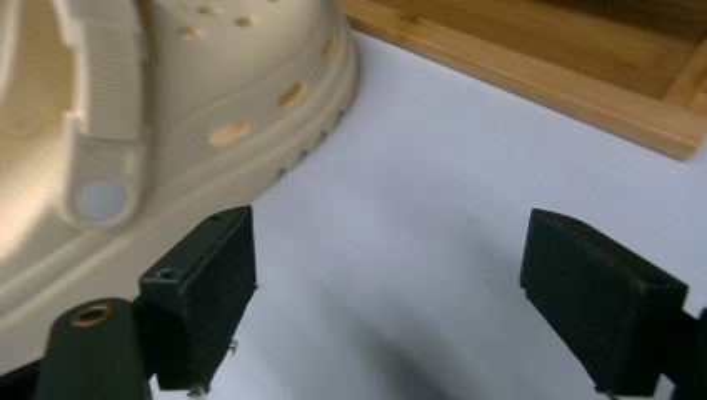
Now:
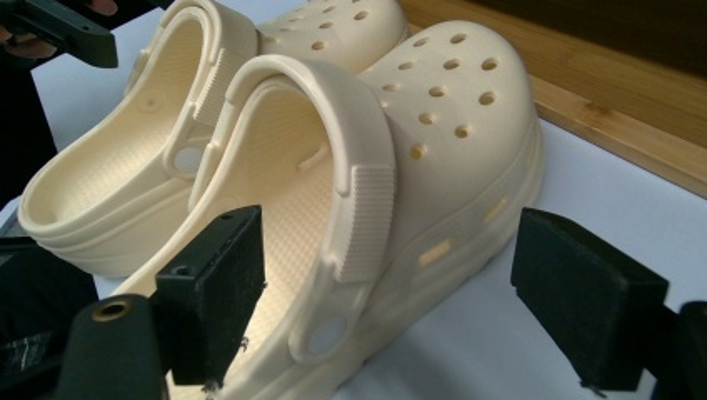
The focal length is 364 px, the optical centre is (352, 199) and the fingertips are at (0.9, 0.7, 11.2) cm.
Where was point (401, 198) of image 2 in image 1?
[160, 68]
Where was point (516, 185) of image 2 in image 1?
[314, 76]
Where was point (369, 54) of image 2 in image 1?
out of view
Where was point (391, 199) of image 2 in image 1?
[134, 60]
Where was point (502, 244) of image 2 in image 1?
[311, 135]
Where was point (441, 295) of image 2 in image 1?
[255, 183]
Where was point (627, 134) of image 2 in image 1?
[430, 36]
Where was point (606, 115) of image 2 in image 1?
[414, 23]
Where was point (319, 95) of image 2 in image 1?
out of view
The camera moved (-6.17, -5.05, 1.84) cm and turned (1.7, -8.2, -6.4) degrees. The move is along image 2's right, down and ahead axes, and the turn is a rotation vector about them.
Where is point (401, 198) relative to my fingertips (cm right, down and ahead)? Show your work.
Match in image 1: (160, 68)
Lens distortion: small
Without the rotation = (160, 68) rotated by (-1.7, 8.2, 6.4) degrees = (238, 71)
Shift in x = 238 - 401 = -163 px
Pixels from centre = 238 - 352 = -114 px
Depth = (focal length × move right - pixels from centre × move ahead) / shift = (364 × (-6.17) - (-114) × 1.84) / (-163) = (-2245.88 - (-209.76)) / (-163) = -2036.12 / (-163) = 12.5 cm
Right of the camera = (x - centre x) × depth / focal length = (401 - 352) × 12.5 / 364 = 1.7 cm
Down from the camera = (y - centre y) × depth / focal length = (198 - 199) × 12.5 / 364 = 0.0 cm
Offset = (right, down, depth) - fingertips = (1.7, 0.0, 12.5) - (0.9, 0.7, 11.2) = (0.8, -0.7, 1.3) cm
Between the fingers? maybe
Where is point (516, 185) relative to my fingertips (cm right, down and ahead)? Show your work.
Match in image 1: (314, 76)
Lens distortion: small
Without the rotation = (314, 76) rotated by (-1.7, 8.2, 6.4) degrees = (379, 88)
Shift in x = 379 - 516 = -137 px
Pixels from centre = 379 - 352 = 27 px
Depth = (focal length × move right - pixels from centre × move ahead) / shift = (364 × (-6.17) - 27 × 1.84) / (-137) = (-2245.88 - 49.68) / (-137) = -2295.56 / (-137) = 16.8 cm
Right of the camera = (x - centre x) × depth / focal length = (516 - 352) × 16.8 / 364 = 7.6 cm
Down from the camera = (y - centre y) × depth / focal length = (185 - 199) × 16.8 / 364 = -0.6 cm
Offset = (right, down, depth) - fingertips = (7.6, -0.6, 16.8) - (0.9, 0.7, 11.2) = (6.7, -1.3, 5.6) cm
Between the fingers? no
